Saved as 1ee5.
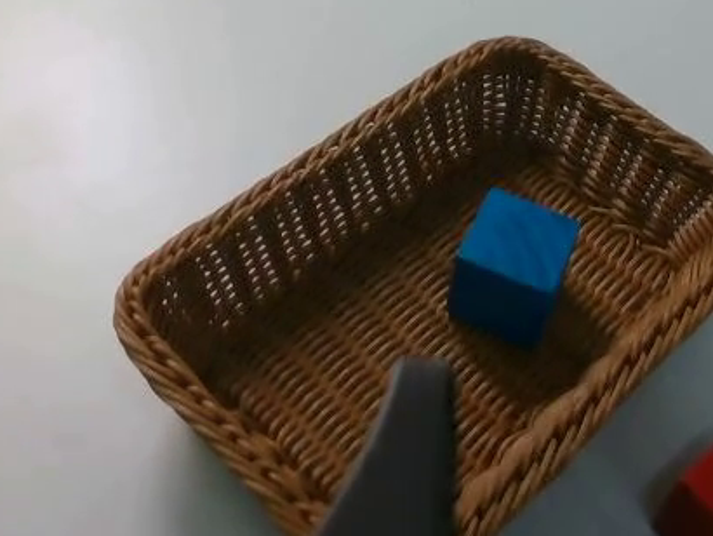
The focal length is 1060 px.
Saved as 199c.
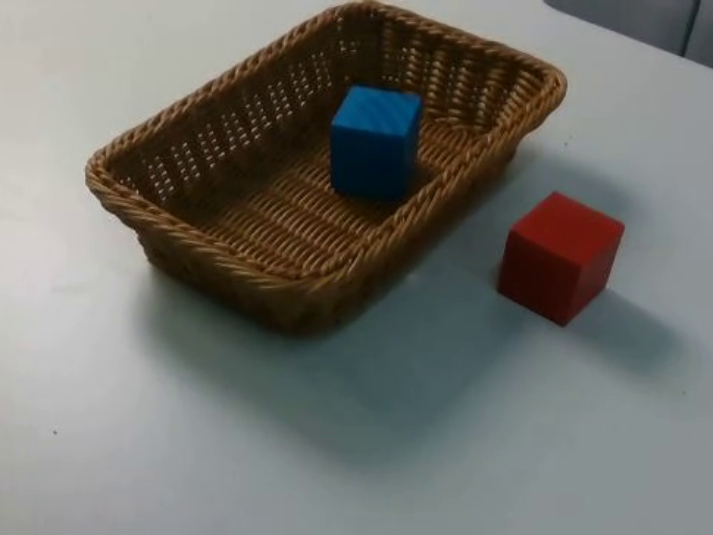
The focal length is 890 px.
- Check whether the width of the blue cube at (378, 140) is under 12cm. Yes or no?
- Yes
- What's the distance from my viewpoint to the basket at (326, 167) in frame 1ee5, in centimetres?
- 54.4cm, roughly.
